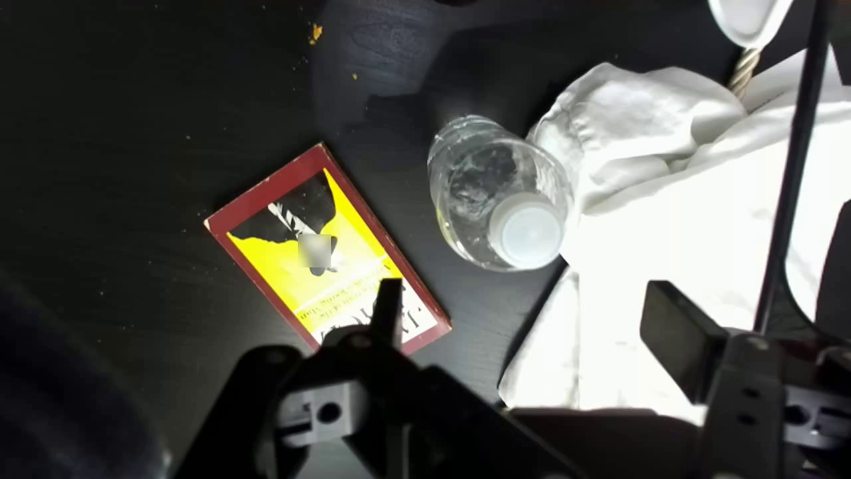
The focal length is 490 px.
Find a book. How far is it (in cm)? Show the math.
Position in the image: (300, 231)
Edges: (278, 310), (386, 232)
Span in the image = √((386 − 278)² + (310 − 232)²) = 133 px
Real span ≈ 10.7 cm
Depth = focal length × real span / span in the image = 490 × 10.7 / 133 = 39.4 cm
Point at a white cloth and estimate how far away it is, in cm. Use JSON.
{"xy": [672, 160], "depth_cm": 33.3}
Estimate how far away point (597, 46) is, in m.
0.333
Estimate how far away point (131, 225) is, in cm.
36.7
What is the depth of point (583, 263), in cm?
35.9
